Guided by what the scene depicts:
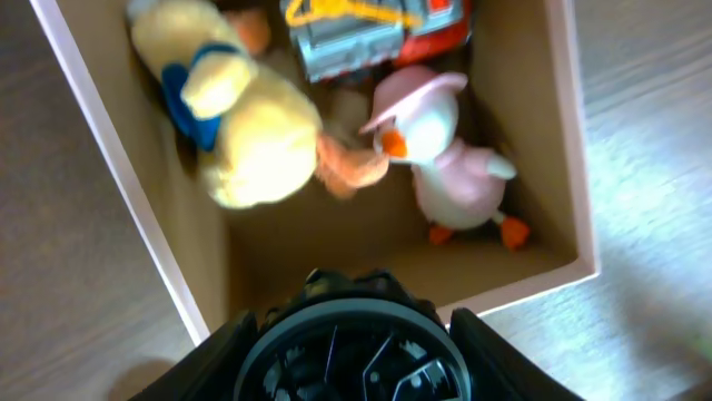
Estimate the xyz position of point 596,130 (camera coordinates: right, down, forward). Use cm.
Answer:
(17.5, -5.2, 26.2)

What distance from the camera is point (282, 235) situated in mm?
253

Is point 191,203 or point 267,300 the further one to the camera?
point 267,300

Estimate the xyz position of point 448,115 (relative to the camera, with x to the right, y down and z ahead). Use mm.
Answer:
(50, -47, 198)

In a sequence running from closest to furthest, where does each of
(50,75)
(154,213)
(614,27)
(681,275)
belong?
(154,213), (50,75), (614,27), (681,275)

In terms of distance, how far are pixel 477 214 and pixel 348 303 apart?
0.155 metres

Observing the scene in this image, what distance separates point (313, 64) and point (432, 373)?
0.145m

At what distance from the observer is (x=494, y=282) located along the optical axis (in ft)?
0.605

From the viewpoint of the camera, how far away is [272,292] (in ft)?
0.841

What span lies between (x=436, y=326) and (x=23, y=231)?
0.283 metres

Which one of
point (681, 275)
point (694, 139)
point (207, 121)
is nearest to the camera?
point (207, 121)

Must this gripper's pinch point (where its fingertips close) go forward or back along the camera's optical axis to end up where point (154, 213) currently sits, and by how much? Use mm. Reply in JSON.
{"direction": "forward", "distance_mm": 51}

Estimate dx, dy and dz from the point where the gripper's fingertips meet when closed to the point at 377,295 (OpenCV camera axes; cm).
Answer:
(0.5, -1.3, -1.5)

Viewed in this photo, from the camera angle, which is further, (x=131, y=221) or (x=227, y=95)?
(x=131, y=221)

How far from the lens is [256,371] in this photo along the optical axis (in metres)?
0.076

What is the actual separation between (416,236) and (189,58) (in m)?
0.180

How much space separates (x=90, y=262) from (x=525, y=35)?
0.295 m

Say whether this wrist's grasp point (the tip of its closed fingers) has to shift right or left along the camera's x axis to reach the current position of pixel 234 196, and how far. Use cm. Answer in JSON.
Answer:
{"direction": "left", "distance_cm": 6.2}

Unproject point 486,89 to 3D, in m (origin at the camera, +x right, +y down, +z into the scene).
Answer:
(0.077, -0.066, 0.213)

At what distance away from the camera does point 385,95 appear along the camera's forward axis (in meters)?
0.203

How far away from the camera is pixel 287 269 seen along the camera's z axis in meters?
0.259

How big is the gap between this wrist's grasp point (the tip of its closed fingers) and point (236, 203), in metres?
0.115

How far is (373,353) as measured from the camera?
78 mm

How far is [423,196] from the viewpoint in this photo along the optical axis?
228 mm

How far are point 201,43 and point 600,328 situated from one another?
362 mm

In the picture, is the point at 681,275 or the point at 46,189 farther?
the point at 681,275

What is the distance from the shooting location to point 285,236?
254 mm
